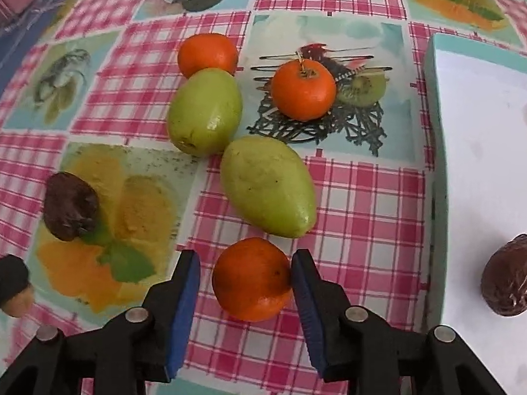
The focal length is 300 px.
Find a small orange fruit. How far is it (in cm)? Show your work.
Pixel: (303, 87)
Endpoints: (270, 90), (336, 90)
Size in the image = 336 - 270 = 66 px
Physical size ≈ 3.6 cm
Depth = focal length × physical size / size in the image = 300 × 3.6 / 66 = 16.4 cm
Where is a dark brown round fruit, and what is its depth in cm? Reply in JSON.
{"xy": [70, 199], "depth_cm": 15.0}
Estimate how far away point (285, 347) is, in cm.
12.7
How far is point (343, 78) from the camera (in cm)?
17.9
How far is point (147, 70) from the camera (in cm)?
21.7
